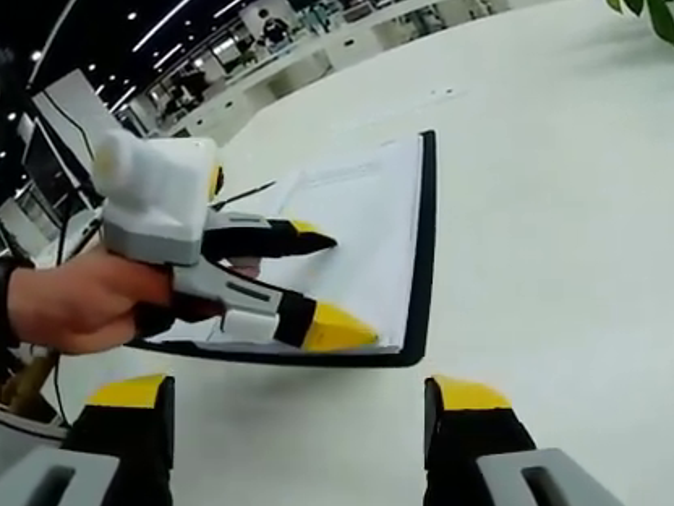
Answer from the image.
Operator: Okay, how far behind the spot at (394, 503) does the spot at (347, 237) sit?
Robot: Estimated 0.179 m.
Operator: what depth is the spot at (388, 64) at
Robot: 0.825 m from the camera.
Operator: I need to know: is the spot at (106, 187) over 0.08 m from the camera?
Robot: yes
